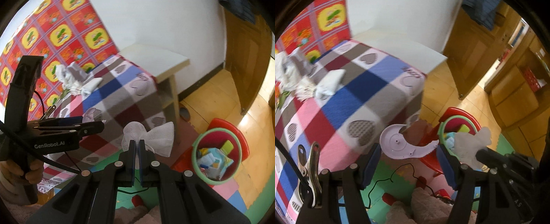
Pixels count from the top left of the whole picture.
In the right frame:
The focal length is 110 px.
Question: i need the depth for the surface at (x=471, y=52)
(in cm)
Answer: Looks like 92.4 cm.

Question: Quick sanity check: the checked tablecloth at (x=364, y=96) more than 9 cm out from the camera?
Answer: Yes.

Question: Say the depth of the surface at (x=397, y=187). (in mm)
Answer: Its depth is about 713 mm.

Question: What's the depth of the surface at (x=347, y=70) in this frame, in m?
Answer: It's roughly 0.226 m from the lens.

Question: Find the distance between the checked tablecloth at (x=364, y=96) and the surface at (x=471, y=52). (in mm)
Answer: About 1239 mm apart.

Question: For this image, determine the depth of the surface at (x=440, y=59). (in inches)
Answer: About 11.7 in from the camera.

